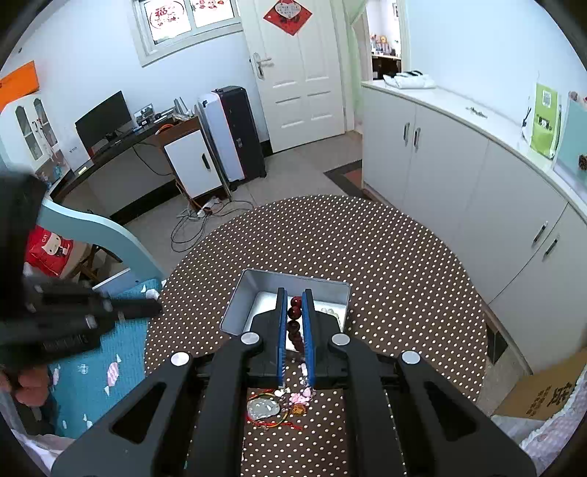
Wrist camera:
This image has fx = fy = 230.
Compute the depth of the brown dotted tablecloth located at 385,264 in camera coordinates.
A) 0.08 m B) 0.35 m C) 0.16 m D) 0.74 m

B) 0.35 m

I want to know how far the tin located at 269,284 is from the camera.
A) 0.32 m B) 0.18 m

A) 0.32 m

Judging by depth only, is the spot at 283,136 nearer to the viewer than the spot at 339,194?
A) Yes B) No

B) No

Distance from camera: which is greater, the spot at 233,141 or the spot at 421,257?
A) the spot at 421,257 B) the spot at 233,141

B) the spot at 233,141

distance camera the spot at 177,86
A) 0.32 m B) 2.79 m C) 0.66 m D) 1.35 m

D) 1.35 m

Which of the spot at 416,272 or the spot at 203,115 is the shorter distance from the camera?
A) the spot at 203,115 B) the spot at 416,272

B) the spot at 416,272

